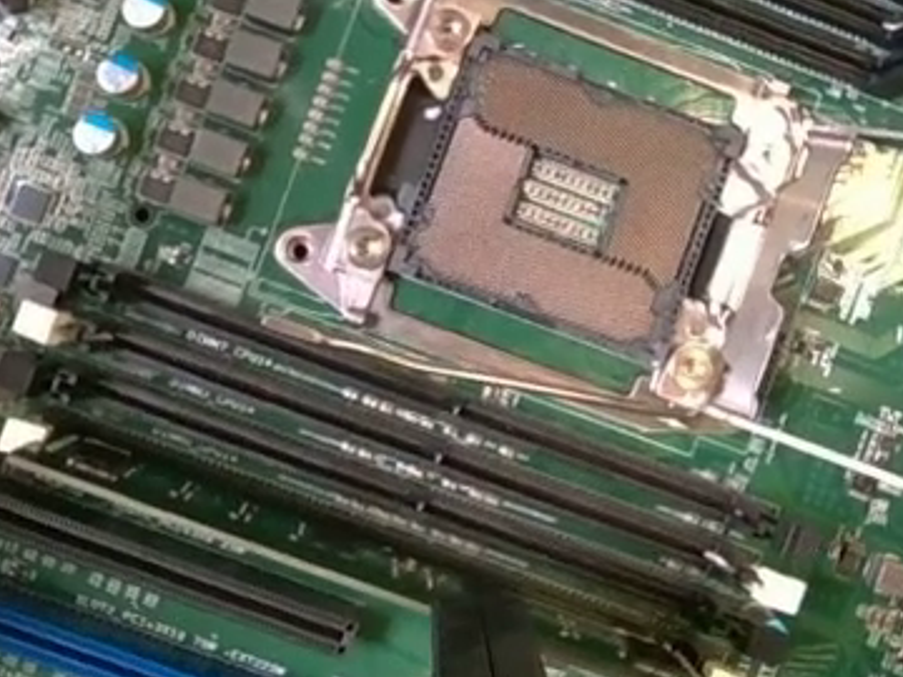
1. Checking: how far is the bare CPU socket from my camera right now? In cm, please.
20.3 cm
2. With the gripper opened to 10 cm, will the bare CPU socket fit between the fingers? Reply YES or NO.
YES
